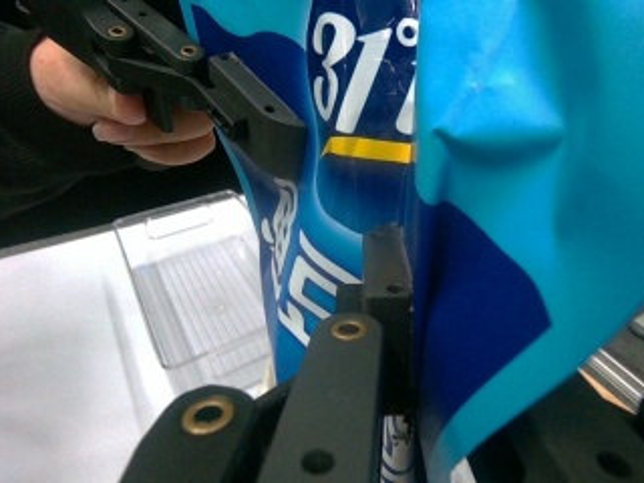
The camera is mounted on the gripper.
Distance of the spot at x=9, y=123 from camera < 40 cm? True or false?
true
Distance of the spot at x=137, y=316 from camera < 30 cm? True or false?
false
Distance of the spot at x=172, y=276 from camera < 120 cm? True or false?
true
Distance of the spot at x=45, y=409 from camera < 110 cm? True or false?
true
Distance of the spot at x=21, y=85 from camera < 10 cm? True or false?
false
